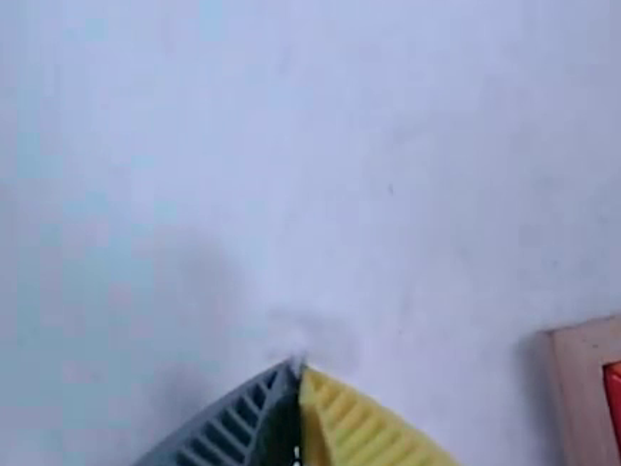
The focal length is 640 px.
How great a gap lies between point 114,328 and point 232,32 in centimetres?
7.7

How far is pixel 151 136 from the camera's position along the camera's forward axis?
0.160m

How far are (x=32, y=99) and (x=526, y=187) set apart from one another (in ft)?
0.399

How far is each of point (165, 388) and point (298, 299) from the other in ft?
0.122

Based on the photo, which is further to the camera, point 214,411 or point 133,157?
point 133,157

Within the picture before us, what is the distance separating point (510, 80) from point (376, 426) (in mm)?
95

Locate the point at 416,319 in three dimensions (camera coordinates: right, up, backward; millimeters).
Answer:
(25, -21, -151)

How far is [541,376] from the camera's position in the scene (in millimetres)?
148

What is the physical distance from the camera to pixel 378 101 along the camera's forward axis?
0.159 metres

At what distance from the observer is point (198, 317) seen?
0.153 metres

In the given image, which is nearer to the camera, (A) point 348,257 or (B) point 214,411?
(B) point 214,411

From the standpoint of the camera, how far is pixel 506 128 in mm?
157

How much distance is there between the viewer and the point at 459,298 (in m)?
0.151

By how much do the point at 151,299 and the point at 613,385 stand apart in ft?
0.354

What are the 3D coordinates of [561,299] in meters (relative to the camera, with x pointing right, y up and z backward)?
(0.060, -0.016, -0.151)

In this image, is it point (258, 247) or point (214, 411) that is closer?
point (214, 411)

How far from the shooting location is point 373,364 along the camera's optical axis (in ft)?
0.492

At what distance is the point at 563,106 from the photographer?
15.7 centimetres

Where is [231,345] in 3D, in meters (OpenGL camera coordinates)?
(-0.019, -0.027, -0.152)

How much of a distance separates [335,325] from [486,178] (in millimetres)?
51

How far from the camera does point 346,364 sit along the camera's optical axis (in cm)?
15.0
